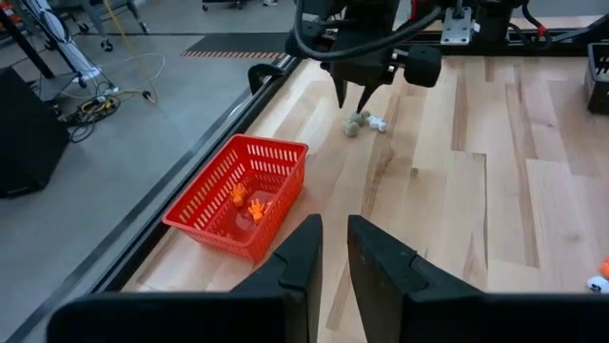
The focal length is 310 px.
**Question:** Give me the range from the camera to the spot at (296, 125). A rough figure will do.
**Answer:** approximately 508 mm

**Question:** Give me the range from the camera to the spot at (458, 273). A rough figure will do.
**Answer:** approximately 292 mm

**Question:** Give me the range from the camera to the spot at (497, 69). A rough figure will do.
**Answer:** approximately 530 mm

**Question:** Give me the range from the camera to the spot at (22, 25). A rough figure will do.
**Answer:** approximately 3355 mm

**Question:** Give me the range from the camera to the spot at (47, 296). A rough figure will do.
**Answer:** approximately 1351 mm

**Question:** Give me the range from the camera to the spot at (107, 165). A rough figure will do.
**Answer:** approximately 1990 mm

**Question:** Say the depth of the spot at (546, 238). A rough figure will do.
**Answer:** approximately 303 mm

